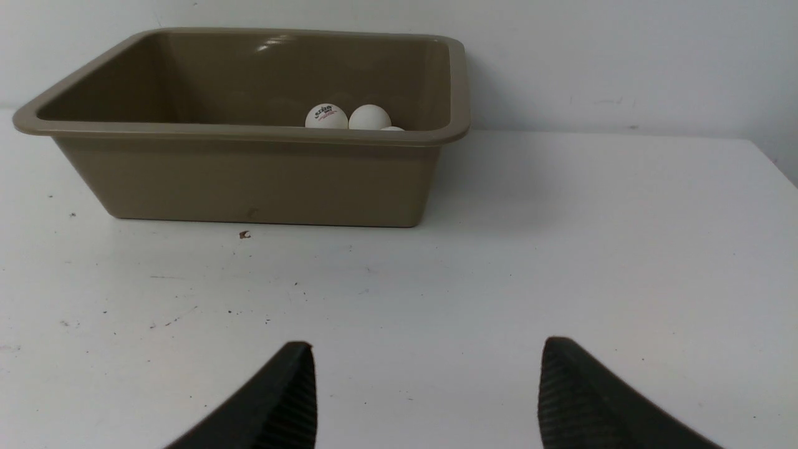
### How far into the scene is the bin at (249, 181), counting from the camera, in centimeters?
39.4

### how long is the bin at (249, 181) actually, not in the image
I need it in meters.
0.297

